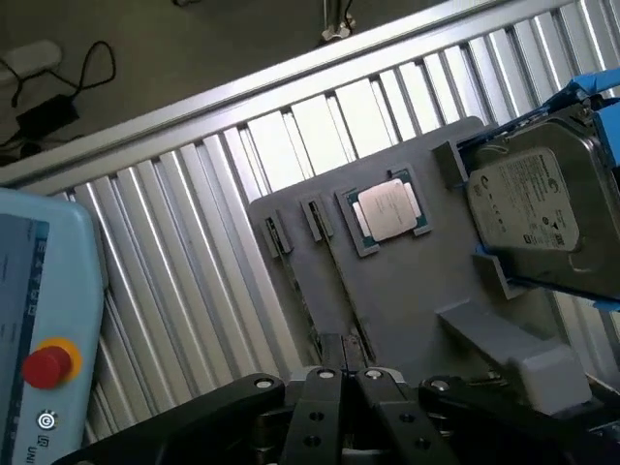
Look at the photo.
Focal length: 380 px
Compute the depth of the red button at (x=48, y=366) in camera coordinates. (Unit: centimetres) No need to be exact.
Approx. 28 centimetres.
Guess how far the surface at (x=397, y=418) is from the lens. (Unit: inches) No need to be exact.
Approx. 3 inches.
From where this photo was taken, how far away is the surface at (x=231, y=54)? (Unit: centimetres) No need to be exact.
Approx. 115 centimetres.
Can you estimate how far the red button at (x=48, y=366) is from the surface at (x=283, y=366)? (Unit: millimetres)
Approx. 178 millimetres.
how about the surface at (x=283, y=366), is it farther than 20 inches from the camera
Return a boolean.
False
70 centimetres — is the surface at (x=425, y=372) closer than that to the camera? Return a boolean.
True
